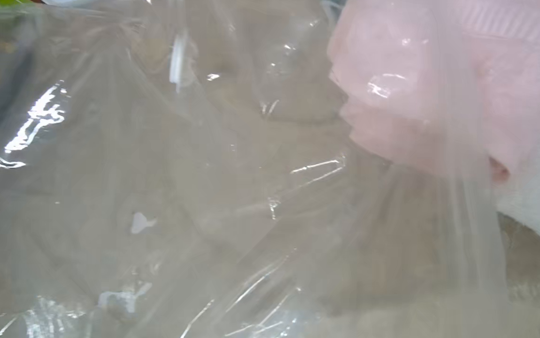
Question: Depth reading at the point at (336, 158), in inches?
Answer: 10.8 in

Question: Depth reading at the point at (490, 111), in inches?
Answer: 6.9 in

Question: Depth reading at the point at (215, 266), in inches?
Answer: 11.3 in

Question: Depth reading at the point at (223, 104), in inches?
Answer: 13.7 in

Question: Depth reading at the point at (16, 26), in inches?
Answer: 21.1 in

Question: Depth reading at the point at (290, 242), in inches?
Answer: 10.5 in

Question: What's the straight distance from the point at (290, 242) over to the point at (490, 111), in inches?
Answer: 6.8 in

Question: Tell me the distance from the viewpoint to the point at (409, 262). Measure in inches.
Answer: 8.7 in

